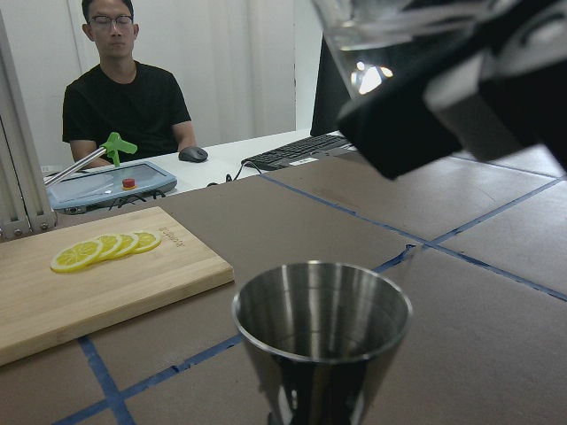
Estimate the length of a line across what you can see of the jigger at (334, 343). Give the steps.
True size ≈ 3.8 cm
Edges: (244, 343), (399, 343)
Apparent size = 399 - 244 = 155 px
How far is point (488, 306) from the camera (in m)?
0.40
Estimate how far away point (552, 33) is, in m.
0.06
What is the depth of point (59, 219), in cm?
60.9
